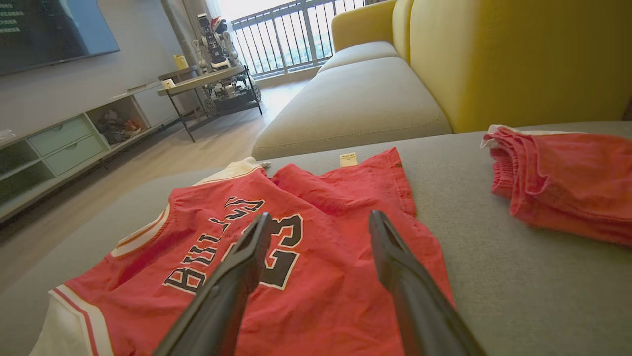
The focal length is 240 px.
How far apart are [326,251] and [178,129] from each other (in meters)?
3.007

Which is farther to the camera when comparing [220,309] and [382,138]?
[382,138]

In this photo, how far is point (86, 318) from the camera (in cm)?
23.8

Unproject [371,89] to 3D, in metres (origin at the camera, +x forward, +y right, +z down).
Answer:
(0.885, 0.196, -0.316)

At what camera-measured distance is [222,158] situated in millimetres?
1682

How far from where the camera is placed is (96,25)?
2.141 meters

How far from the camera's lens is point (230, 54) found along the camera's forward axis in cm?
273.3

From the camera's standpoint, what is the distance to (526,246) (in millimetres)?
211

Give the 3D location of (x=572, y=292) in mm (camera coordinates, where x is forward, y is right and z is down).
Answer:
(174, 190, 86)

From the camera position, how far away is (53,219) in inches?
59.78

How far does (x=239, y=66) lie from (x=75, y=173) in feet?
4.913

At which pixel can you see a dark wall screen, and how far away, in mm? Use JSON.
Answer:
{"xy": [49, 29], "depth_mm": 1785}

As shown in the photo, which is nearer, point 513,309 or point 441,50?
point 513,309

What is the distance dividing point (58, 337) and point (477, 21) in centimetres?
78.3

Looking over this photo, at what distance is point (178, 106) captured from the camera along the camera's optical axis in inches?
107.31

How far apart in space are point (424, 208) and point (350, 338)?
0.158m

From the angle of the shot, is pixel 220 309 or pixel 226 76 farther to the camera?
pixel 226 76

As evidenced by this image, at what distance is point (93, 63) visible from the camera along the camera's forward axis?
85.26 inches
